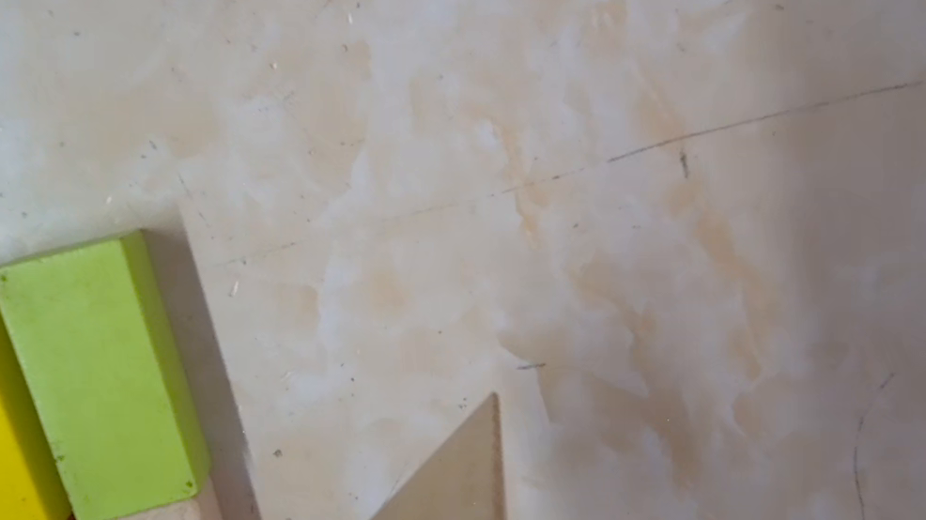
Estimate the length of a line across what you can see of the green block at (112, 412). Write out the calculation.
Physical size ~ 6.0 cm
Edges: (64, 250), (142, 510)
Size in pixels = sqrt((142 - 64)**2 + (510 - 250)**2) = 271 px
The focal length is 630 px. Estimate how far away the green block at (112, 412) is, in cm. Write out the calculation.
Depth = focal length * physical size / size in pixels = 630 * 6.0 / 271 = 13.9 cm
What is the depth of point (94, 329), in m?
0.142
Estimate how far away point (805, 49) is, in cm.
16.3
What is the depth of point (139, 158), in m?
0.149
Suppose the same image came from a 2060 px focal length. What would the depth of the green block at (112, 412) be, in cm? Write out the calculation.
Depth = focal length * physical size / size in pixels = 2060 * 6.0 / 271 = 45.6 cm
